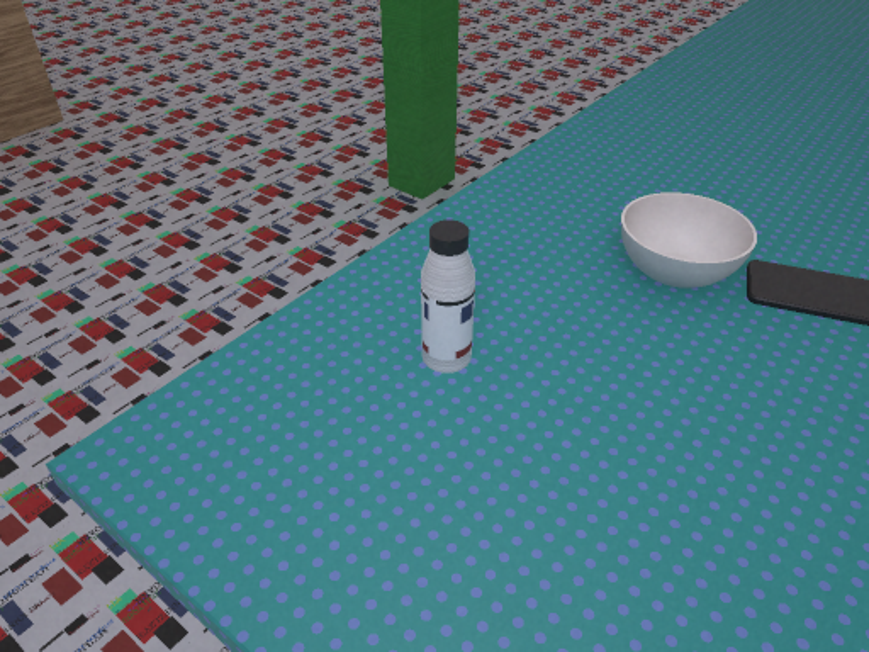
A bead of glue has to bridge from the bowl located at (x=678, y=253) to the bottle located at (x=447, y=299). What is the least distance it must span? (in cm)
18.2
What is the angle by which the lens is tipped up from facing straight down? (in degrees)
50
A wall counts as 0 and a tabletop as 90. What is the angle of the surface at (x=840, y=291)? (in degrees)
90
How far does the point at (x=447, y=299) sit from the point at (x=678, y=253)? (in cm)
30.7
